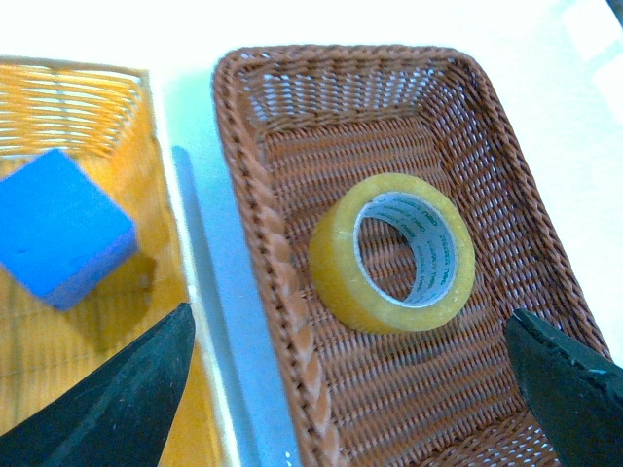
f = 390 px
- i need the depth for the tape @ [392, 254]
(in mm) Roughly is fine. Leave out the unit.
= 324
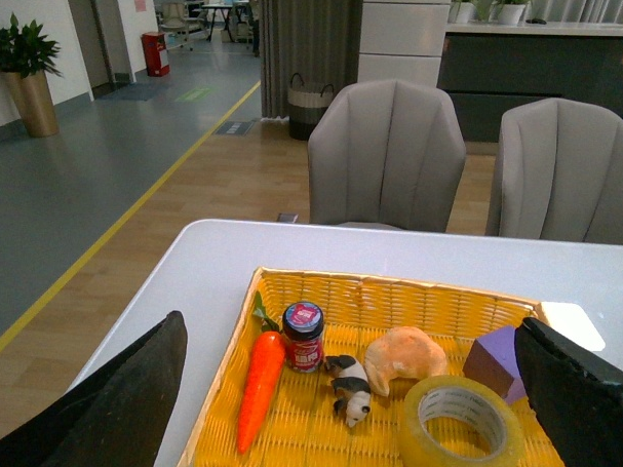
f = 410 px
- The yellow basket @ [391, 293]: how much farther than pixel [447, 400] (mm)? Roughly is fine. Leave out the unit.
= 122
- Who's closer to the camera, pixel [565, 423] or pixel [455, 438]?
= pixel [565, 423]
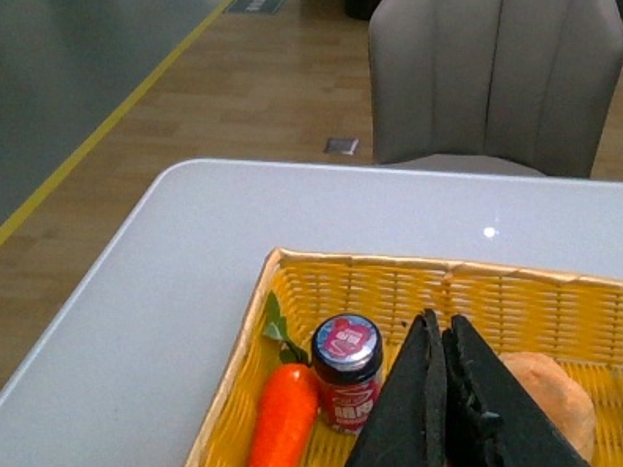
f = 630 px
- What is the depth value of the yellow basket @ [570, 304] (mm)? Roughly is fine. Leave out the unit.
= 476
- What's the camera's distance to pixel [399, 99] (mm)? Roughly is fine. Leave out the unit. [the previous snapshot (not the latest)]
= 1026
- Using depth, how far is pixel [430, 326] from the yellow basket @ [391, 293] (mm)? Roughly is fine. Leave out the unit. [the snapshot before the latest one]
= 69
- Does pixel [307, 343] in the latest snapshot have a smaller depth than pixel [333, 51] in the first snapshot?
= No.
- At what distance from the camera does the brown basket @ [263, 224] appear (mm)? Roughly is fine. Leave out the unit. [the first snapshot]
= 236
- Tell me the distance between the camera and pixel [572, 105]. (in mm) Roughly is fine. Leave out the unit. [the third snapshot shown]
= 943
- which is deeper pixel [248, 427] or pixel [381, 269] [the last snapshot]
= pixel [381, 269]
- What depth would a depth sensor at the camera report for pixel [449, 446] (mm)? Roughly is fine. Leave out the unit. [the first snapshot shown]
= 289
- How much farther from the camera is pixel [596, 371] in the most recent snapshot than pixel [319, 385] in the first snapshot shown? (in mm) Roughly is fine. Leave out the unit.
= 255
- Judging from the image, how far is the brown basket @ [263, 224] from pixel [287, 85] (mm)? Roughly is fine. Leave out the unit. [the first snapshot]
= 130
